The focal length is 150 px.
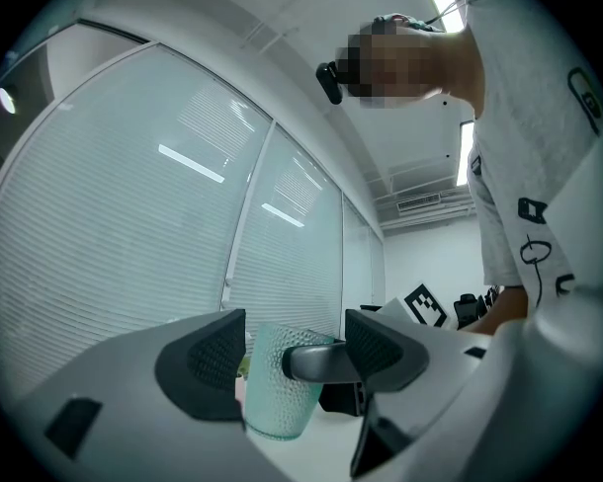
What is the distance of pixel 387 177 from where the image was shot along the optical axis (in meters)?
2.77

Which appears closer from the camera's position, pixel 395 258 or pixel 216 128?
pixel 216 128

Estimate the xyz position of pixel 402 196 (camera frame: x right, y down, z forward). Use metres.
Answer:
(2.442, -1.086, 3.126)

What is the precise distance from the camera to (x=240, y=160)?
75.8 cm

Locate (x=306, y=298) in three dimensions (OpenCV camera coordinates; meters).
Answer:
(0.039, 0.403, 0.992)

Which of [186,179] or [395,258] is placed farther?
[395,258]

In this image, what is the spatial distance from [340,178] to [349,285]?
1.38 metres

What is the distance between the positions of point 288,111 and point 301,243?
135.8 cm

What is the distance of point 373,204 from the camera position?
3172mm

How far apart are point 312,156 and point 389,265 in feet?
10.02

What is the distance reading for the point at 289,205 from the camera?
1.02m

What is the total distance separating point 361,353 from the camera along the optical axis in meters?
0.07

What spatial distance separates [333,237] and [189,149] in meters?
1.30

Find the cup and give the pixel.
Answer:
(275, 391)

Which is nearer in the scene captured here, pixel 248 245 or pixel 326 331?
pixel 248 245

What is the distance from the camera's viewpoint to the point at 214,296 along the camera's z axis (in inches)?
21.66

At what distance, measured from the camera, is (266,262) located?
2.602ft

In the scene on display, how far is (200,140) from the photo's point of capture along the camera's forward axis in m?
0.57
